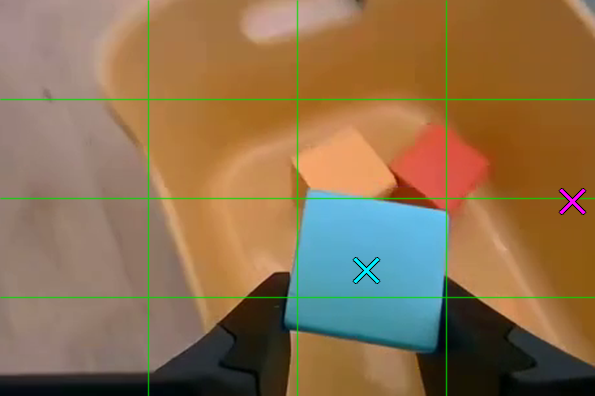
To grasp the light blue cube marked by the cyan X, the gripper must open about 1.2 inches.
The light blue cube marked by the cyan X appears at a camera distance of 3.3 inches.
